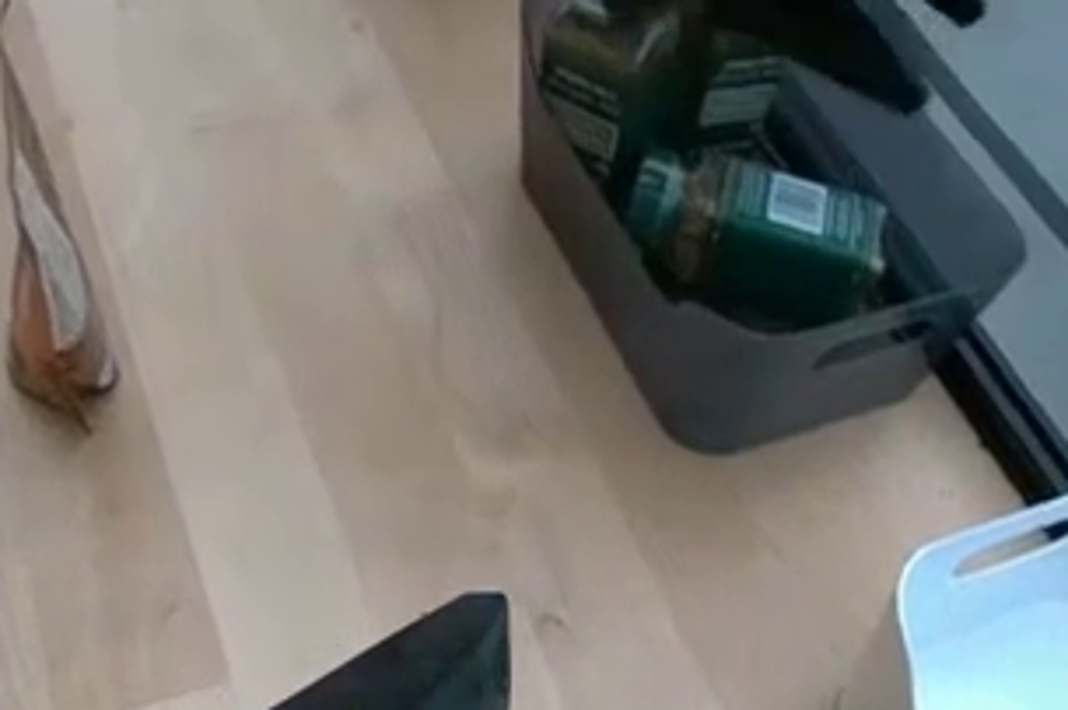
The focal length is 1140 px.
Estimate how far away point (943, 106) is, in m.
2.081
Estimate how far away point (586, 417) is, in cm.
43.2
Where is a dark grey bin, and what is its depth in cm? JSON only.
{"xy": [744, 386], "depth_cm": 40.3}
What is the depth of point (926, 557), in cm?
33.1
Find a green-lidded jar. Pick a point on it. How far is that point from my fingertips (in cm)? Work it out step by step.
Where the fingertips would meet: at (794, 632), depth ≈ 10.9 cm
Green-lidded jar: at (754, 236), depth ≈ 44.6 cm
Forward = object depth − fingertip depth = 44.6 − 10.9 = 33.7 cm
Right of the fingertips ≈ 1.7 cm
Down from the fingertips ≈ -9.8 cm
Straight-line distance = √(forward² + right² + down²) = √(33.7² + 1.7² + (-9.8)²) = 35.1 cm
